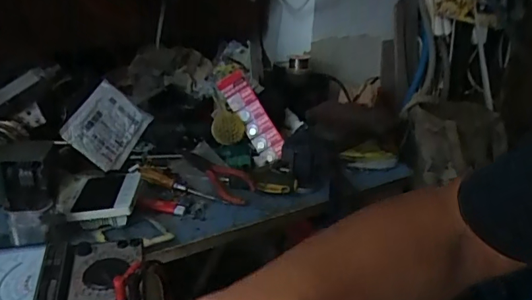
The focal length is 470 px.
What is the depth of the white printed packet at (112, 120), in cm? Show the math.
Edges: (128, 99), (84, 155)
Real span across the line of sight ≈ 12.0 cm
Span in pixels = √((128 - 84)² + (155 - 99)²) = 71 px
Depth = focal length × real span / span in pixels = 470 × 12.0 / 71 = 79.4 cm
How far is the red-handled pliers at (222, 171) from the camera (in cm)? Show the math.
Edges: (183, 156), (253, 182)
Real span across the line of sight ≈ 12.2 cm
Span in pixels = √((253 - 183)² + (182 - 156)²) = 75 px
Depth = focal length × real span / span in pixels = 470 × 12.2 / 75 = 76.5 cm
